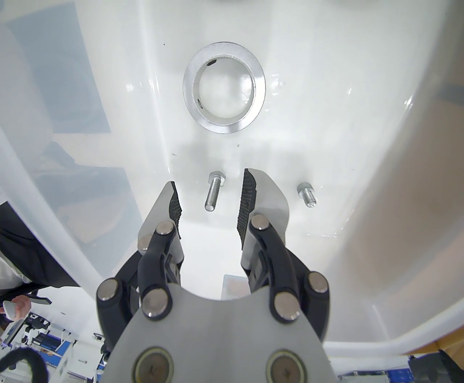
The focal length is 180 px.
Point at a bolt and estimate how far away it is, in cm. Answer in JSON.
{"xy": [305, 190], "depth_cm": 14.1}
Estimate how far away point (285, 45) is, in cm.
9.6
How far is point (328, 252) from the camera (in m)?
0.178
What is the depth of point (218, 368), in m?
0.044
